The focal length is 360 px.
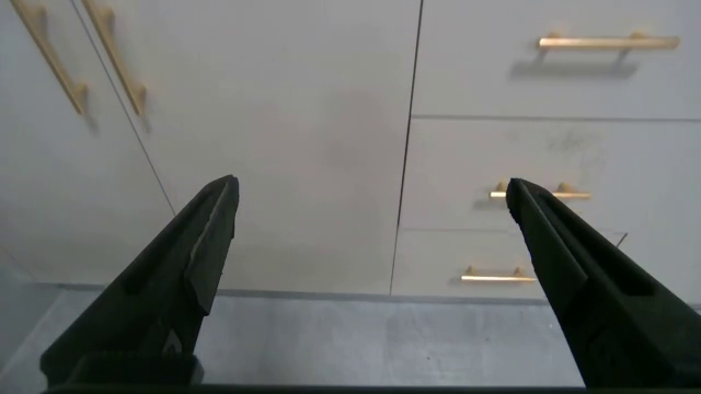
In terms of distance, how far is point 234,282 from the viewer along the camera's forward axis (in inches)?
31.55

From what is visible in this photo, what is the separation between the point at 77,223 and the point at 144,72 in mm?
402

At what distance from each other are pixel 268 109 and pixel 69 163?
350 millimetres

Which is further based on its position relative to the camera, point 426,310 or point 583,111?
point 426,310

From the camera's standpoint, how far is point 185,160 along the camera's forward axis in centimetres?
54.7

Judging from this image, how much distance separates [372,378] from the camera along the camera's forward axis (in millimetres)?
733

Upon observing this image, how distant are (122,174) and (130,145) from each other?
0.07 meters

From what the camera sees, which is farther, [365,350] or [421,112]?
[365,350]

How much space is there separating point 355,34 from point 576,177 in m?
0.40

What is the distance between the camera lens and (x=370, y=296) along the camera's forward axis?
84.3 cm

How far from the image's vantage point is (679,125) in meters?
0.47

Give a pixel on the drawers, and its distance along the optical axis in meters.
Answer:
[548, 164], 0.526 meters

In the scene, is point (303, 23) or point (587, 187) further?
point (587, 187)

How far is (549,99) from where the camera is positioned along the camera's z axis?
1.490 ft

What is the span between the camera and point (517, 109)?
0.47 m

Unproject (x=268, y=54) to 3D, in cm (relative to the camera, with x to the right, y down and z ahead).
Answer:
(-9.7, -16.6, 42.3)

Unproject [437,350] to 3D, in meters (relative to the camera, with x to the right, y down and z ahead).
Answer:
(0.184, 0.333, 0.767)

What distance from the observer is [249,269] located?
76.3cm
